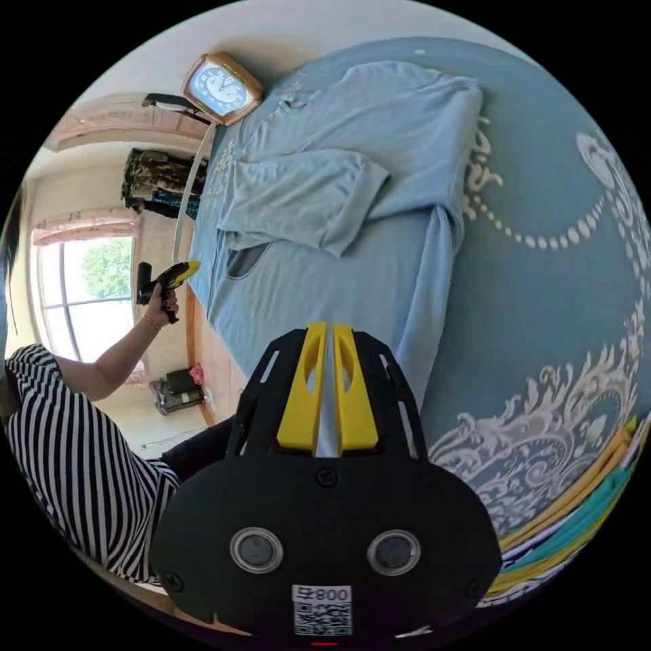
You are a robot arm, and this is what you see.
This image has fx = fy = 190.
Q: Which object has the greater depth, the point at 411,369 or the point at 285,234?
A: the point at 285,234
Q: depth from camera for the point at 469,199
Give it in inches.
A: approximately 5.3 inches
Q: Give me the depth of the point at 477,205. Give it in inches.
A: approximately 5.2 inches
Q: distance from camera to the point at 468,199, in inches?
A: approximately 5.3 inches
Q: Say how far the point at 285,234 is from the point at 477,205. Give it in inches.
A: approximately 10.6 inches
